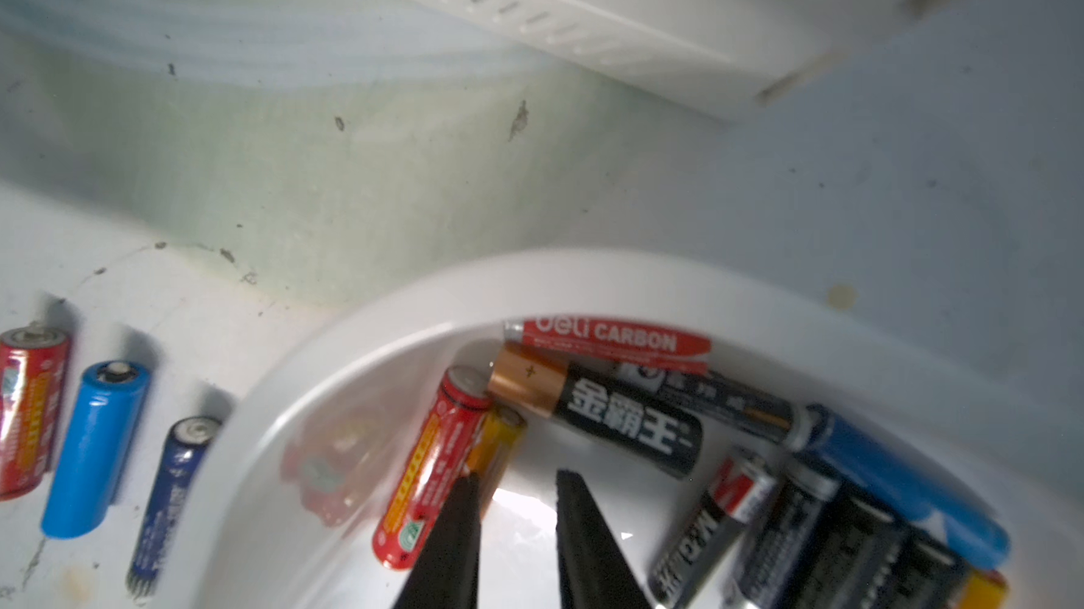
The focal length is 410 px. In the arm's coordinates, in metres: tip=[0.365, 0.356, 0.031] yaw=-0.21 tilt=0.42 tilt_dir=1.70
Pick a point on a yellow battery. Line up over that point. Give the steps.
Yellow battery: at (497, 449)
Where the gripper would land: (510, 471)
Error right in the image ≈ -0.002 m
Error up in the image ≈ 0.007 m
Image right, in the arm's axes = (cos(yaw), sin(yaw)) = (cos(-0.21), sin(-0.21)) = (0.978, -0.208)
Image up, in the arm's axes = (-sin(yaw), cos(yaw)) = (0.208, 0.978)
Move = error right × image right + error up × image up = -0.002 × (0.978, -0.208) + 0.007 × (0.208, 0.978) = (0.000, 0.007) m
New position = tip + move = (0.365, 0.356) + (0.000, 0.007) = (0.365, 0.363) m
Length of the move = √(0.000² + 0.007²) = 0.007 m
Lined up before the move (within 0.02 m)? 0.007 < 0.02, so yes
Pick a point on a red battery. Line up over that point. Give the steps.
Red battery: at (433, 467)
Where the gripper would land: (510, 471)
Error right in the image ≈ -0.017 m
Error up in the image ≈ 0.004 m
Image right, in the arm's axes = (cos(yaw), sin(yaw)) = (cos(-0.21), sin(-0.21)) = (0.978, -0.208)
Image up, in the arm's axes = (-sin(yaw), cos(yaw)) = (0.208, 0.978)
Move = error right × image right + error up × image up = -0.017 × (0.978, -0.208) + 0.004 × (0.208, 0.978) = (-0.016, 0.007) m
New position = tip + move = (0.365, 0.356) + (-0.016, 0.007) = (0.349, 0.363) m
Length of the move = √((-0.016)² + 0.007²) = 0.017 m
Lined up before the move (within 0.02 m)? 0.017 < 0.02, so yes
